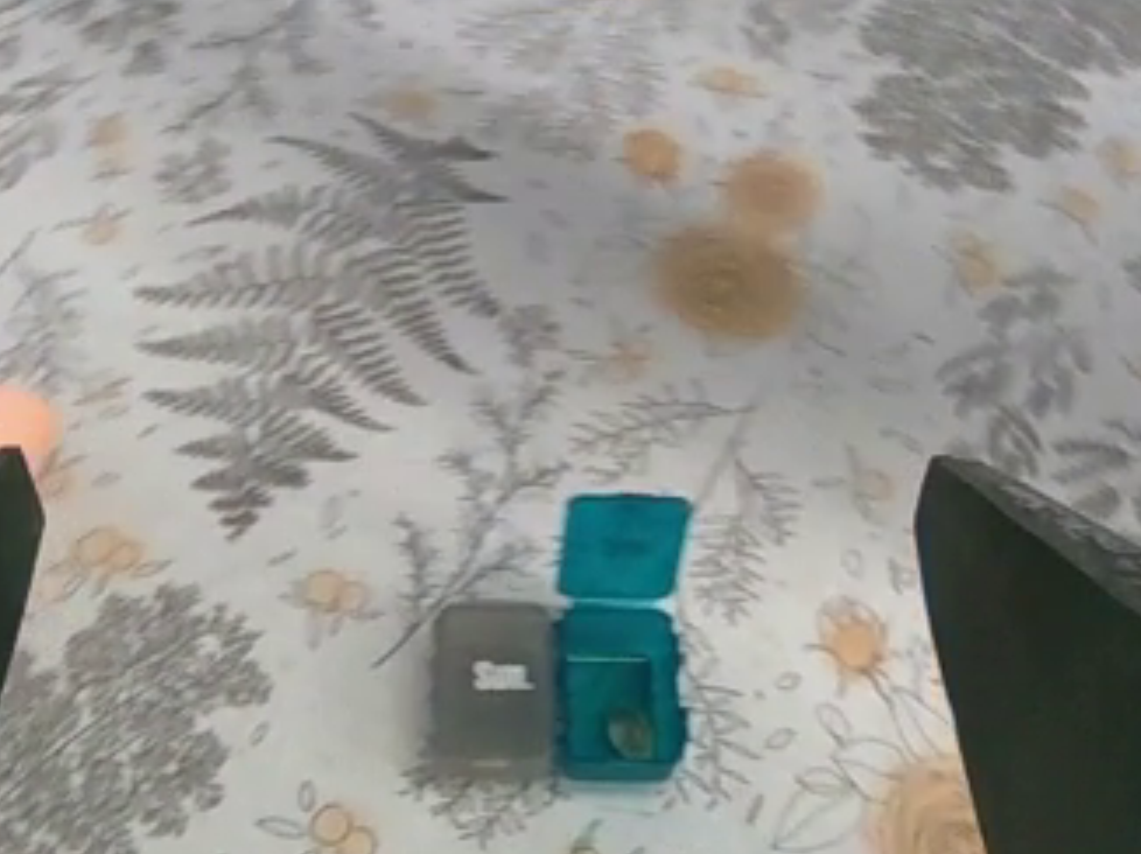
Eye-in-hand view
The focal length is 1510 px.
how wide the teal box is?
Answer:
around 28 mm
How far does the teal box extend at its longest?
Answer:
around 65 mm
